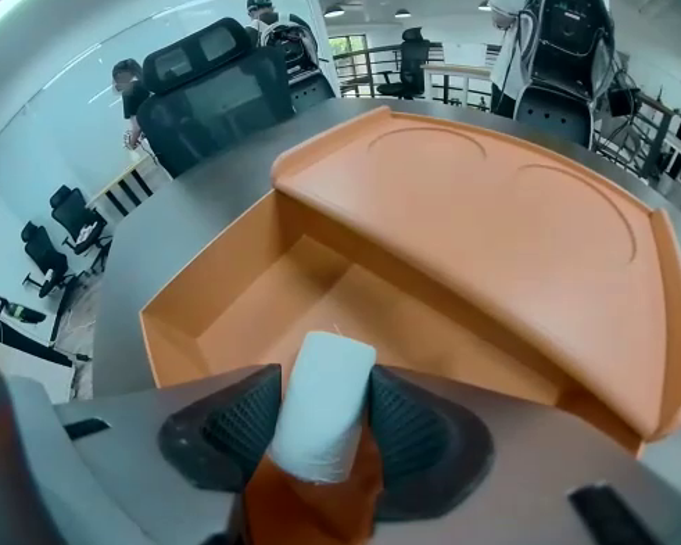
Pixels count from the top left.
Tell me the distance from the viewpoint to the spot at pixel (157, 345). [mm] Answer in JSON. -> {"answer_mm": 96}
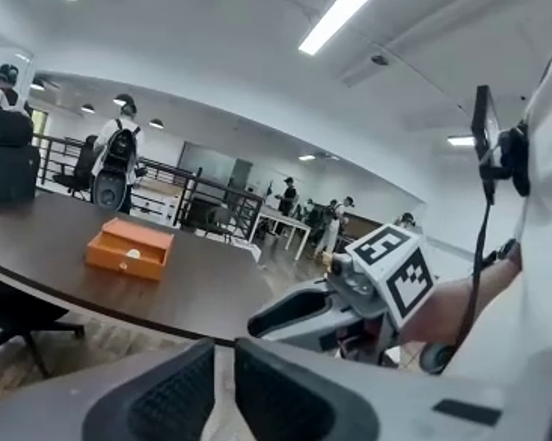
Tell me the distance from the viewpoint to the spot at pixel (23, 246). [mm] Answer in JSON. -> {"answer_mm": 394}
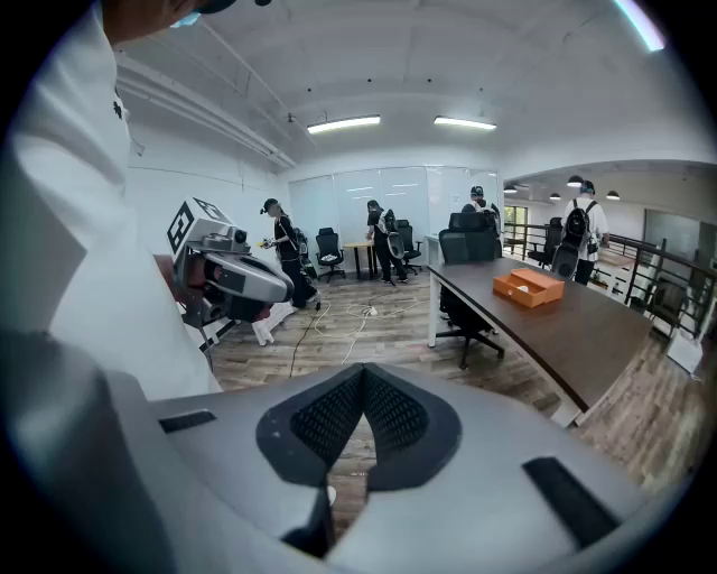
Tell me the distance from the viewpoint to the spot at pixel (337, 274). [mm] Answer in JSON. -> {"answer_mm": 3995}
